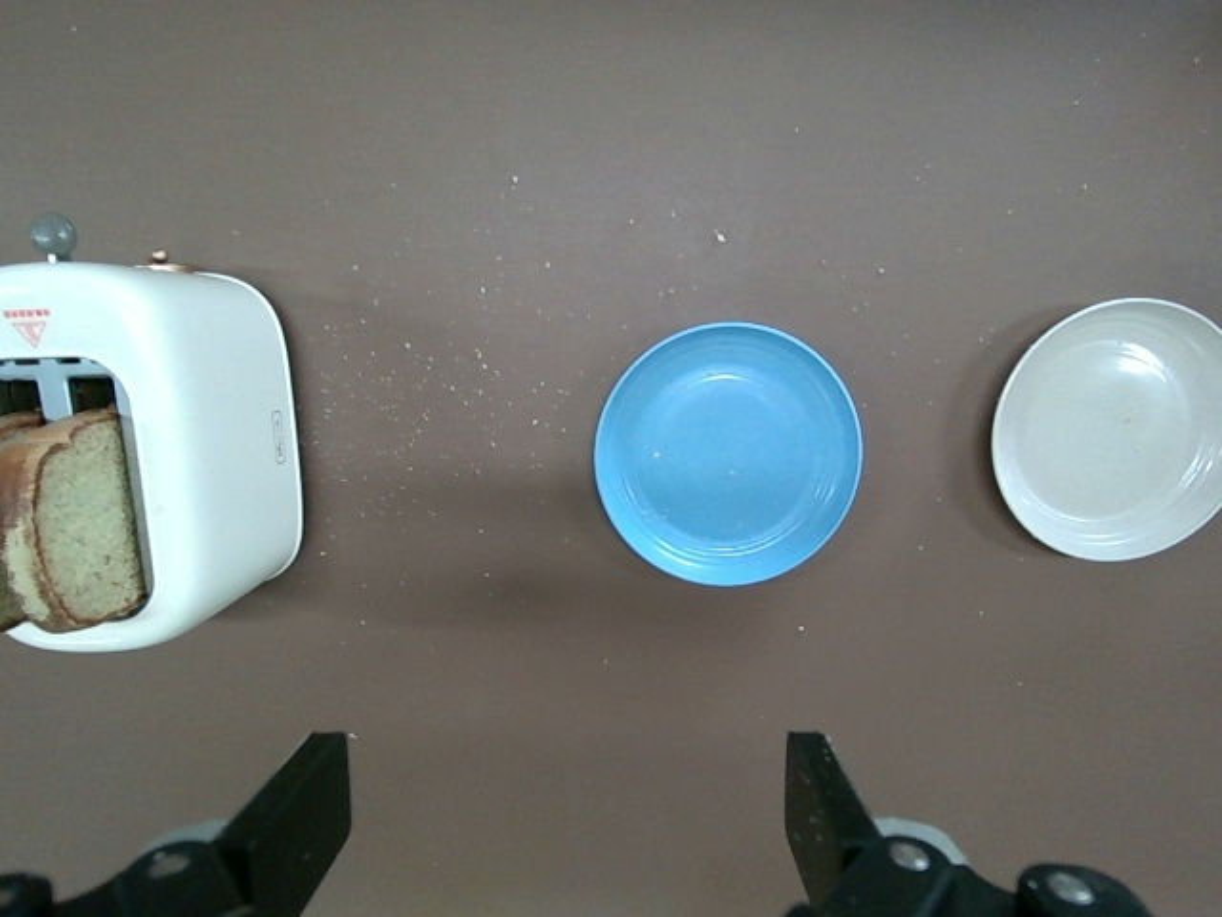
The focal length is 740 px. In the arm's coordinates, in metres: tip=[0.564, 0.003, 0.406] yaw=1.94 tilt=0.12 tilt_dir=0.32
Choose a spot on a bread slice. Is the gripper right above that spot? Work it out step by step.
Bread slice: at (69, 549)
Where the gripper would land: (606, 442)
Error right in the picture ≈ -0.264 m
Error up in the picture ≈ -0.016 m
Picture right, in the arm's axes = (cos(yaw), sin(yaw)) = (cos(1.94), sin(1.94)) = (-0.361, 0.933)
Picture up, in the arm's axes = (-sin(yaw), cos(yaw)) = (-0.933, -0.361)
Move = error right * picture right + error up * picture up = -0.264 * (-0.361, 0.933) + (-0.016) * (-0.933, -0.361) = (0.110, -0.241) m
Goal = tip + move = (0.564, 0.003) + (0.110, -0.241) = (0.674, -0.238) m
Distance to move = sqrt(0.110^2 + (-0.241)^2) = 0.265 m
Lined up (within 0.02 m)? 0.265 >= 0.02, so no
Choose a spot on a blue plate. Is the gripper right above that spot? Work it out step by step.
Blue plate: at (728, 444)
Where the gripper would land: (606, 442)
Error right in the picture ≈ 0.092 m
Error up in the picture ≈ -0.006 m
Picture right, in the arm's axes = (cos(yaw), sin(yaw)) = (cos(1.94), sin(1.94)) = (-0.361, 0.933)
Picture up, in the arm's axes = (-sin(yaw), cos(yaw)) = (-0.933, -0.361)
Move = error right * picture right + error up * picture up = 0.092 * (-0.361, 0.933) + (-0.006) * (-0.933, -0.361) = (-0.028, 0.088) m
Goal = tip + move = (0.564, 0.003) + (-0.028, 0.088) = (0.536, 0.091) m
Distance to move = sqrt((-0.028)^2 + 0.088^2) = 0.092 m
Lined up (within 0.02 m)? 0.092 >= 0.02, so no
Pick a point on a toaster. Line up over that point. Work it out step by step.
Toaster: at (163, 342)
Where the gripper would land: (606, 442)
Error right in the picture ≈ -0.240 m
Error up in the picture ≈ 0.082 m
Picture right, in the arm's axes = (cos(yaw), sin(yaw)) = (cos(1.94), sin(1.94)) = (-0.361, 0.933)
Picture up, in the arm's axes = (-sin(yaw), cos(yaw)) = (-0.933, -0.361)
Move = error right * picture right + error up * picture up = -0.240 * (-0.361, 0.933) + 0.082 * (-0.933, -0.361) = (0.010, -0.254) m
Goal = tip + move = (0.564, 0.003) + (0.010, -0.254) = (0.574, -0.251) m
Distance to move = sqrt(0.010^2 + (-0.254)^2) = 0.254 m
Lined up before moving (within 0.02 m)? 0.254 >= 0.02, so no
